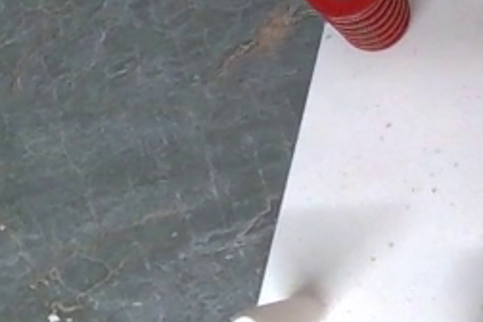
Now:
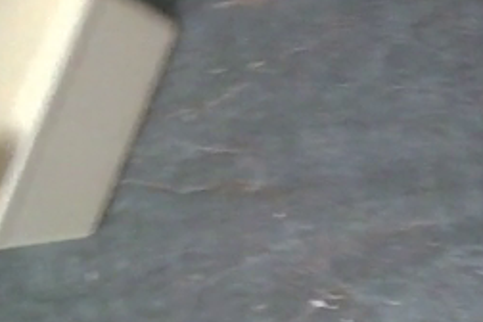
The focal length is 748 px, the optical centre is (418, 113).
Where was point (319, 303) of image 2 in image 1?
[52, 319]
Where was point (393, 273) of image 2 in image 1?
[133, 272]
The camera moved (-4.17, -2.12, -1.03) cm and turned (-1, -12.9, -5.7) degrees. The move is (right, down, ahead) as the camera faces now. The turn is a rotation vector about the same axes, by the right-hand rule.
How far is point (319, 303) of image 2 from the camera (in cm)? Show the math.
In image 1: (52, 319)
Lens distortion: small
Corrected for the turn = (52, 319) rotated by (1, 12.9, 5.7) degrees = (228, 263)
Shift in x = 228 - 319 = -91 px
Pixels from centre = 228 - 418 = -190 px
Depth = (focal length · move right - pixels from centre · move ahead) / shift = (748 · (-4.17) - (-190) · (-1.03)) / (-91) = (-3119.16 - 195.7) / (-91) = -3314.86 / (-91) = 36.4 cm
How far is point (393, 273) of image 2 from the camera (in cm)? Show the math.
In image 1: (133, 272)
Lens distortion: small
Corrected for the turn = (133, 272) rotated by (1, 12.9, 5.7) degrees = (301, 230)
Shift in x = 301 - 393 = -92 px
Pixels from centre = 301 - 418 = -117 px
Depth = (focal length · move right - pixels from centre · move ahead) / shift = (748 · (-4.17) - (-117) · (-1.03)) / (-92) = (-3119.16 - 120.51) / (-92) = -3239.67 / (-92) = 35.2 cm
